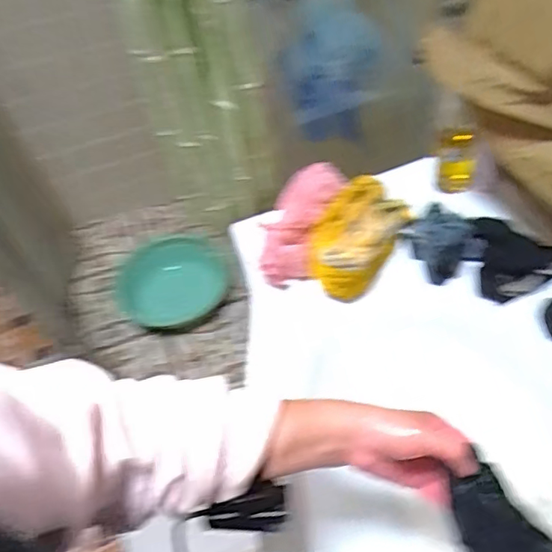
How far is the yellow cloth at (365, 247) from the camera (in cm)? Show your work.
Edges: (384, 188), (321, 287)
Real size ≈ 15.7 cm
Size in the image = √((384 - 321)² + (287 - 188)²) = 117 px
Focal length ≈ 530 px
Distance from the camera = focal length × real size / size in the image = 530 × 15.7 / 117 = 71.1 cm
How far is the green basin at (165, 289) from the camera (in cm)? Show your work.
Edges: (115, 284), (230, 284)
Real size ≈ 37.4 cm
Size in the image = 230 - 115 = 115 px
Distance from the camera = focal length × real size / size in the image = 530 × 37.4 / 115 = 172.4 cm
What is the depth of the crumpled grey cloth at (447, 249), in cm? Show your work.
Edges: (415, 218), (453, 278)
Real size ≈ 9.8 cm
Size in the image = √((453 - 415)² + (278 - 218)²) = 71 px
Distance from the camera = focal length × real size / size in the image = 530 × 9.8 / 71 = 73.2 cm
